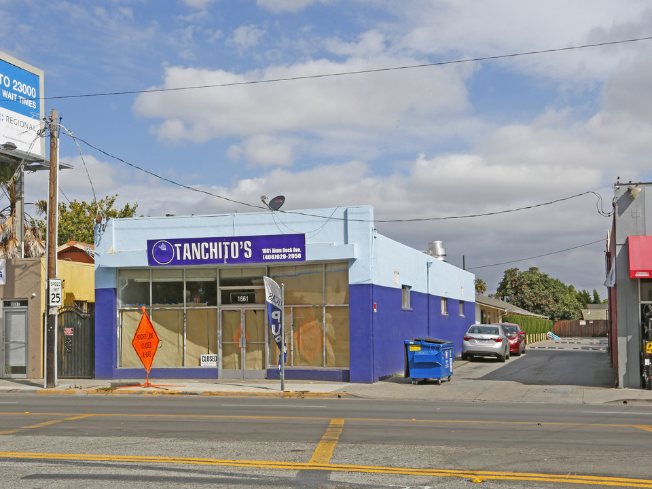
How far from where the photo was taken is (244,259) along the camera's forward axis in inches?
934

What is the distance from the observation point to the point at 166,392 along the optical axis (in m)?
20.6

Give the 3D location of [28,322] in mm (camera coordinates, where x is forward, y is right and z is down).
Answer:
(25188, -10260, 2709)

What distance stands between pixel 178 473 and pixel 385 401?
10234 mm

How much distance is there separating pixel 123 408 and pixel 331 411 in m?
4.61

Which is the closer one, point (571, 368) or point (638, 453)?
point (638, 453)

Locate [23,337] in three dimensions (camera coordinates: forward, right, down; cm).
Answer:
(2533, -1051, 322)

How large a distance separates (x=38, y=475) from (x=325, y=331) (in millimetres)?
15182

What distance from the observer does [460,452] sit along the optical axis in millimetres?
9948

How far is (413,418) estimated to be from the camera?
14.1 m

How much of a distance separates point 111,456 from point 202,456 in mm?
1194

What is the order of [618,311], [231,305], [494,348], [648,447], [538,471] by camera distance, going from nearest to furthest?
[538,471]
[648,447]
[618,311]
[231,305]
[494,348]

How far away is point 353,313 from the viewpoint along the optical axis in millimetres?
22814

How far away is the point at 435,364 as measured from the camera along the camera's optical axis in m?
21.8

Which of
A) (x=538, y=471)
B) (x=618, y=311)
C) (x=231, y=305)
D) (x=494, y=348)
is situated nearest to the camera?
(x=538, y=471)

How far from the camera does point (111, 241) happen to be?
81.7 ft

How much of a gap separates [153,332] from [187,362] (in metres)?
2.35

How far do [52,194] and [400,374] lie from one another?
13.0 metres

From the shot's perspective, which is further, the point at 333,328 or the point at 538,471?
the point at 333,328

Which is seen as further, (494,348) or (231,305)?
(494,348)

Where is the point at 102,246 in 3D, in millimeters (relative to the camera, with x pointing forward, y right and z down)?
(25083, -7694, 82)

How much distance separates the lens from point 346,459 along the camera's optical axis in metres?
9.45

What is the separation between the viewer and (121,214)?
2043 inches
